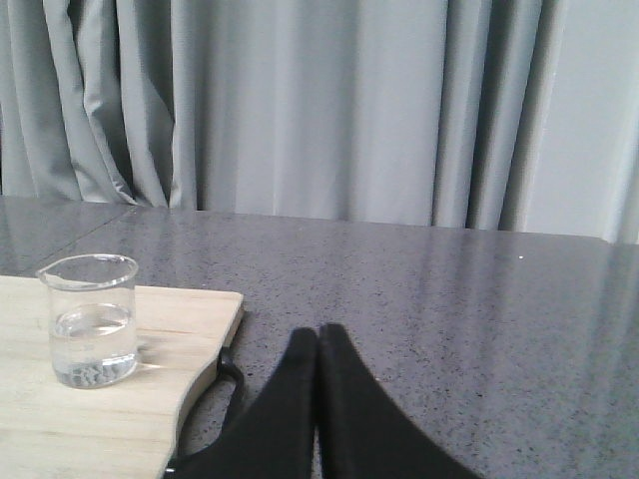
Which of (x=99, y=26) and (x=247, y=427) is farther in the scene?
(x=99, y=26)

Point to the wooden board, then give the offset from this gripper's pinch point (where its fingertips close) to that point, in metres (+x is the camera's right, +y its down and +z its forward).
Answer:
(121, 420), offset (-0.100, 0.063, 0.126)

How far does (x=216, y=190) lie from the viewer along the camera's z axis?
0.74m

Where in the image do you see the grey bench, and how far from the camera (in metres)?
(449, 300), 0.458 metres

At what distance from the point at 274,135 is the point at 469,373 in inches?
18.22

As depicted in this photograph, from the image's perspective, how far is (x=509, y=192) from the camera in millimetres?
716

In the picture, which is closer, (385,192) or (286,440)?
(286,440)

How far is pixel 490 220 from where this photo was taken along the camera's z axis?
2.353 ft

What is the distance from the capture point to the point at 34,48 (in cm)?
65.9

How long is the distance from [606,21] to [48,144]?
2.525 ft

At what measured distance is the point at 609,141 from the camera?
26.48 inches

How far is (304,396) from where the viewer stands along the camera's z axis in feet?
0.27

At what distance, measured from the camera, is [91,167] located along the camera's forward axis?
0.71 m

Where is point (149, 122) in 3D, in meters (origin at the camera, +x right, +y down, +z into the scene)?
(-0.238, -0.146, 0.673)

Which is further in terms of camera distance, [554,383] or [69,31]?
[69,31]

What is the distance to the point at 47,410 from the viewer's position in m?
0.25

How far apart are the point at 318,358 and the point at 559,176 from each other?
68.7 cm

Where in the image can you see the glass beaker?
[91,319]

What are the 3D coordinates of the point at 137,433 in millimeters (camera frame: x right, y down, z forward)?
(-89, 98, 235)

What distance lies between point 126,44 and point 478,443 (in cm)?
62.1
